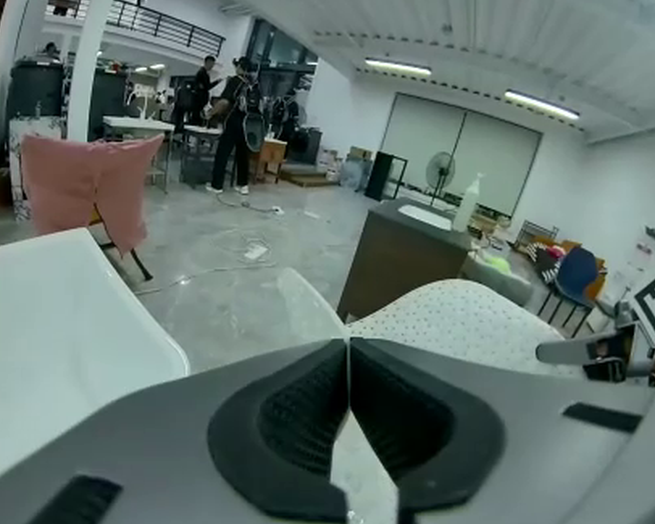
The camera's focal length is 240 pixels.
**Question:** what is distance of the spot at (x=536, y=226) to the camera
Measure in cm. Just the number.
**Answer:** 395.3

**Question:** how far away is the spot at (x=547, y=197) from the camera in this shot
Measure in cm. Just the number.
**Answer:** 376.0

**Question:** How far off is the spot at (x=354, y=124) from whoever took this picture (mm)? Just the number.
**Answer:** 5160

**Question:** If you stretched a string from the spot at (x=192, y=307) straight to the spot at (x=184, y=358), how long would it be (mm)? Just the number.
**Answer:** 962

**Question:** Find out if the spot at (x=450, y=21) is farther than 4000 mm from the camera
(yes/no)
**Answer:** No

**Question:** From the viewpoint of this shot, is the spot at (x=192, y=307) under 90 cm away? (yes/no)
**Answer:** No

